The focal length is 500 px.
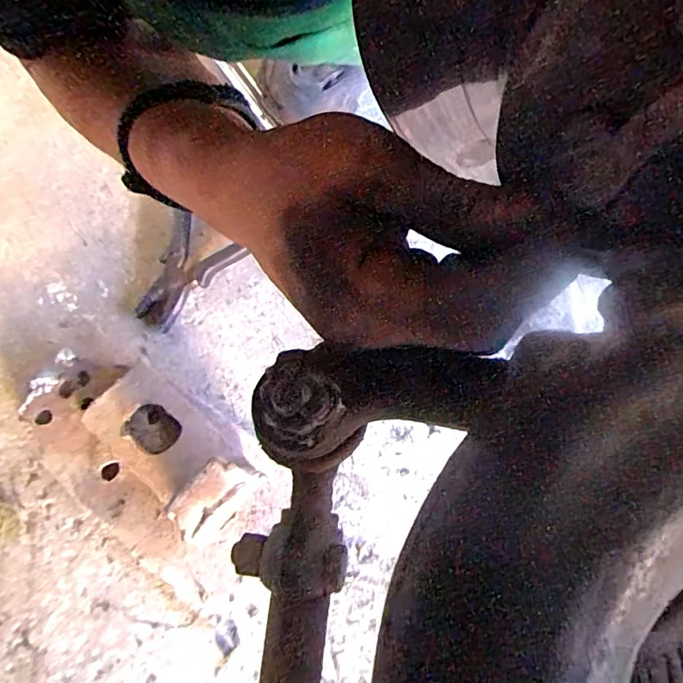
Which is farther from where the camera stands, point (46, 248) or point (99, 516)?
point (46, 248)

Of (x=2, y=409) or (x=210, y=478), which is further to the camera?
(x=2, y=409)

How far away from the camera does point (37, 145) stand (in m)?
0.546

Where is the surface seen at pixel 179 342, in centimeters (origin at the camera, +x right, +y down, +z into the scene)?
(-15.7, 0.1, 48.6)

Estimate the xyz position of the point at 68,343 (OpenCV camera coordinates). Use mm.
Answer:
(-261, 2, 483)

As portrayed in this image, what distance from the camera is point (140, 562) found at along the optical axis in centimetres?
43.3

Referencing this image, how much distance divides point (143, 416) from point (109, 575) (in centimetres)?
13.5

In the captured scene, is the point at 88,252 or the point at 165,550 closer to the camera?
the point at 165,550

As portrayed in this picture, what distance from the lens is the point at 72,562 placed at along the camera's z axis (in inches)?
17.45

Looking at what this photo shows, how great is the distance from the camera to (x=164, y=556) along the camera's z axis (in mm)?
429

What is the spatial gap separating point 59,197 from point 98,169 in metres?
0.050

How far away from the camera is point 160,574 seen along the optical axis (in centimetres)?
43.0

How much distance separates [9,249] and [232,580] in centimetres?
39.7

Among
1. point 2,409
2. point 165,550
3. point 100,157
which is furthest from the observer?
point 100,157

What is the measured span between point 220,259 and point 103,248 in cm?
12.7

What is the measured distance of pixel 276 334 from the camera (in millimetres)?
486

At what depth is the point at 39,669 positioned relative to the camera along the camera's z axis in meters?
0.424

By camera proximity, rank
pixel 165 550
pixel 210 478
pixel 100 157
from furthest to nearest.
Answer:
pixel 100 157
pixel 165 550
pixel 210 478

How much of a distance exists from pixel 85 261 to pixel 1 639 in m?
0.339

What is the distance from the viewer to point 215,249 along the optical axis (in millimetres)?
498

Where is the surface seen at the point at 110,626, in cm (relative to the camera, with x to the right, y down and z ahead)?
(-19.4, 23.8, 42.9)

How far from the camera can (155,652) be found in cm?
42.2

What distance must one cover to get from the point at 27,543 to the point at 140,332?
204mm
